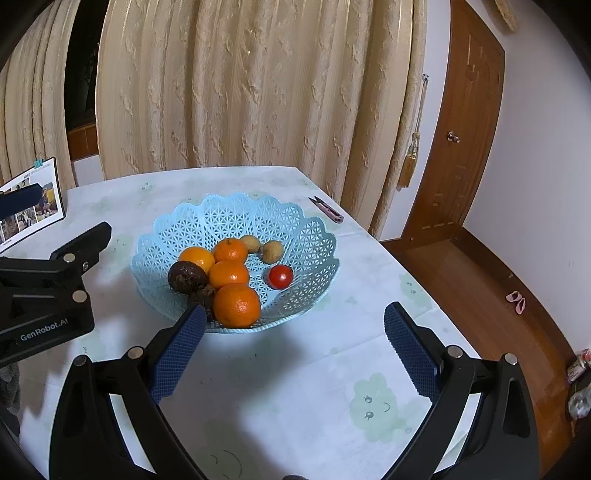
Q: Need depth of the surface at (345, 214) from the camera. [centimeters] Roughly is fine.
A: 41 cm
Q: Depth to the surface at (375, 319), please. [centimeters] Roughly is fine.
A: 23 cm
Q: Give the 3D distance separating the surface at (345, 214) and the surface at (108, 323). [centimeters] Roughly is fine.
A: 41 cm
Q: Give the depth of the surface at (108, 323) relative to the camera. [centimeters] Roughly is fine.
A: 17 cm
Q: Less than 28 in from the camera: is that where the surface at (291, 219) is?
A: yes
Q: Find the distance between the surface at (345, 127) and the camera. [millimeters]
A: 745 mm
